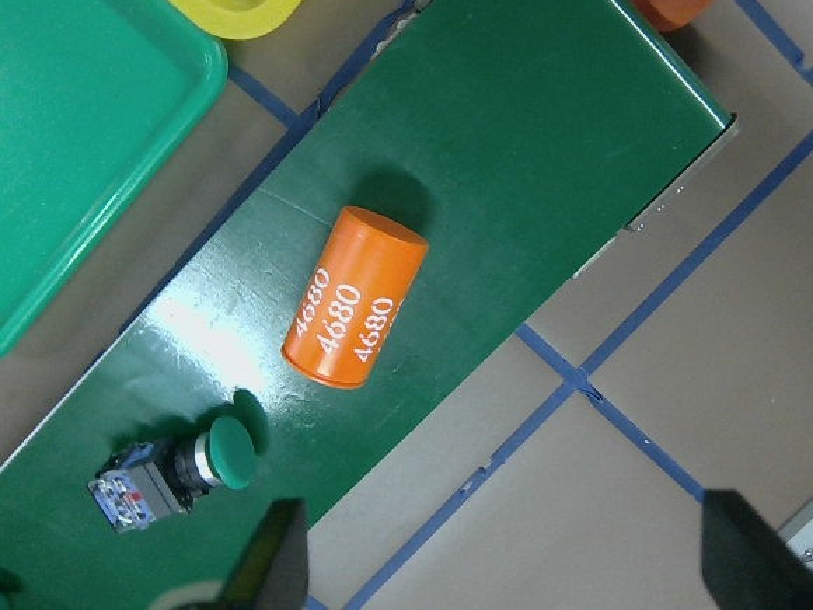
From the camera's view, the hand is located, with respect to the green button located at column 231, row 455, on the right.
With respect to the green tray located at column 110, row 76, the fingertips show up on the right side of the frame.
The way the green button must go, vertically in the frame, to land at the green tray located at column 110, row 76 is up.
